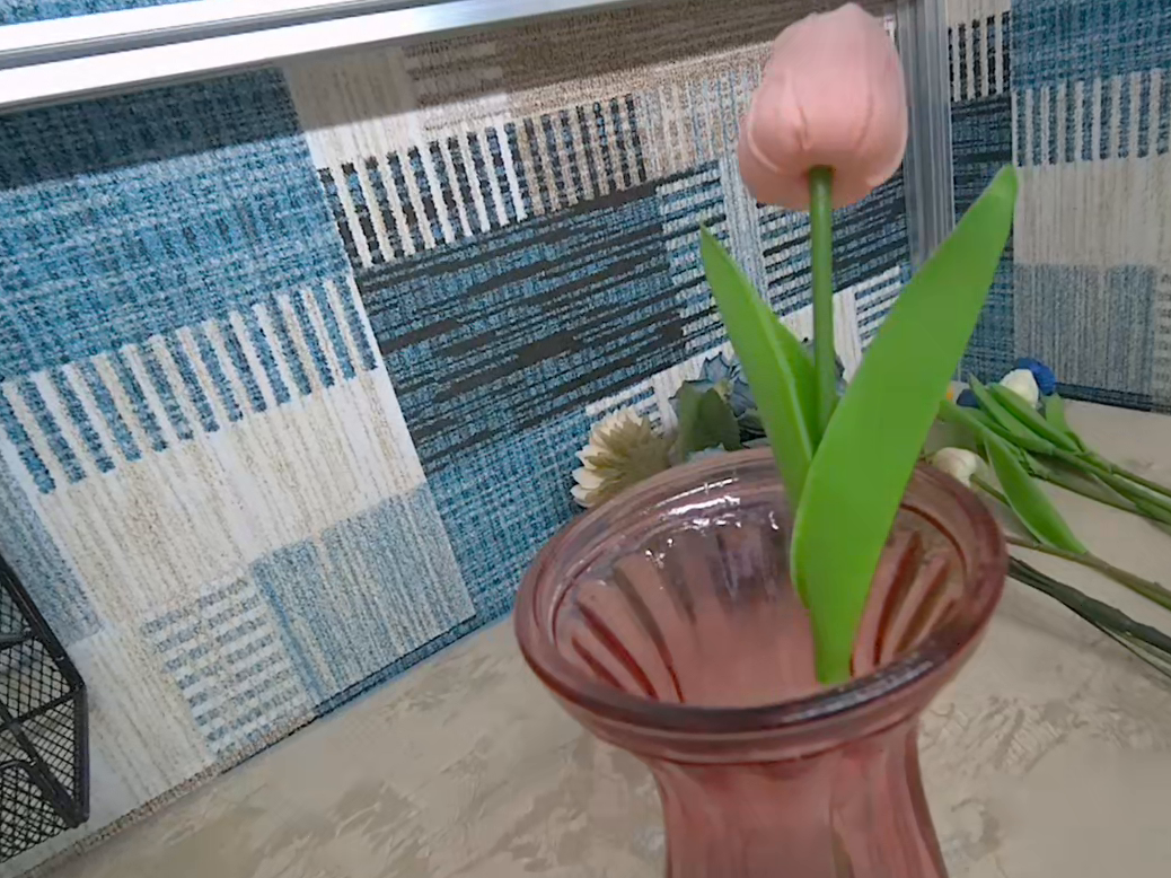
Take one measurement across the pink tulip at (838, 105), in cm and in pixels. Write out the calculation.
True size ~ 3.4 cm
Edges: (747, 111), (906, 101)
Apparent size = sqrt((906 - 747)**2 + (111 - 101)**2) = 159 px
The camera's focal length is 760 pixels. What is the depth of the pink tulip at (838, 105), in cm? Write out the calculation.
Depth = focal length * true size / apparent size = 760 * 3.4 / 159 = 16.3 cm
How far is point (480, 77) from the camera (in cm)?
51.4
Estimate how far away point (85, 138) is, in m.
0.395
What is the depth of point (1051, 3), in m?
0.633
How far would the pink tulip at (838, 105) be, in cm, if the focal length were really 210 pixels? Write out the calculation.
Depth = focal length * true size / apparent size = 210 * 3.4 / 159 = 4.5 cm
